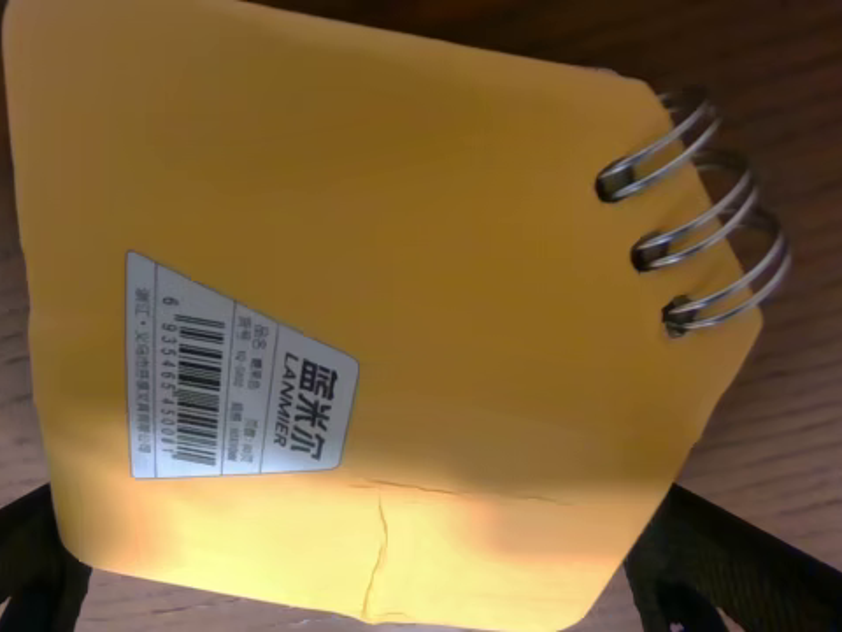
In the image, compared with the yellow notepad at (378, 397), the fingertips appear lower.
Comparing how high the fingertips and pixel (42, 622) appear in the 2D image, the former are higher.
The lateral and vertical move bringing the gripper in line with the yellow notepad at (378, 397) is 3 mm to the right and 36 mm up.
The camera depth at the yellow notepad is 64 mm.
